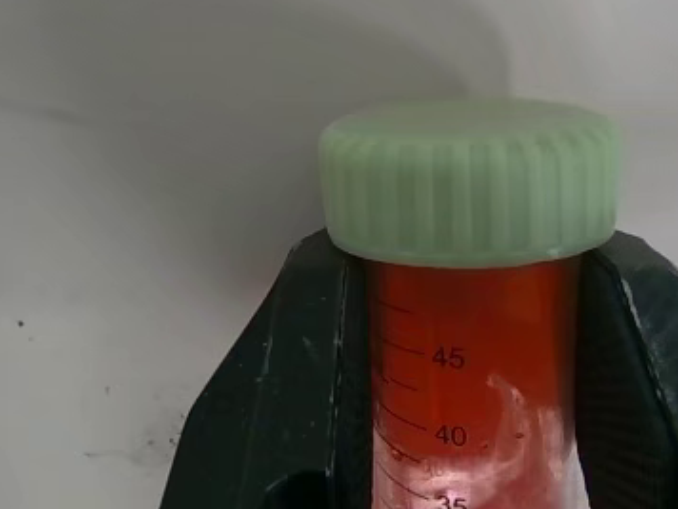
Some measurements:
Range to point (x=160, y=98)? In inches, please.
3.6 inches
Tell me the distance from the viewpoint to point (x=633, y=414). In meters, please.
0.067 meters
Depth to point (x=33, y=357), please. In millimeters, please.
101 millimeters
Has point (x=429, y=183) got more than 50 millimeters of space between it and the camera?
yes
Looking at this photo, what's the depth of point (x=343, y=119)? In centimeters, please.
8.8 centimeters
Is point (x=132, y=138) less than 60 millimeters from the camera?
no
